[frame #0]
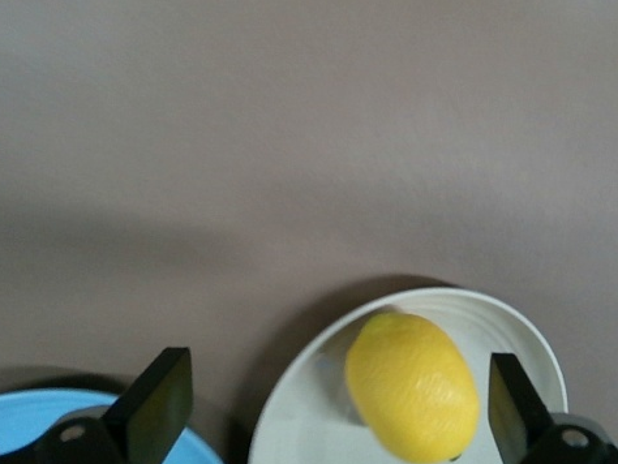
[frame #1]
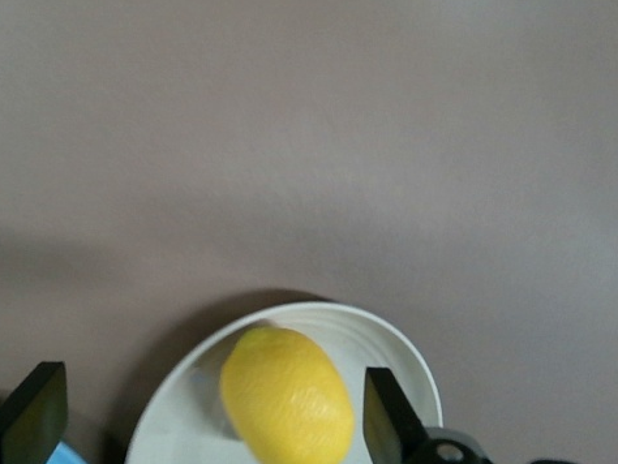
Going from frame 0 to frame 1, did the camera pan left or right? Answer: right
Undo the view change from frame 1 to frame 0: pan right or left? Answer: right
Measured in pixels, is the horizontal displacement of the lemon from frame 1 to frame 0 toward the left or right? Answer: right
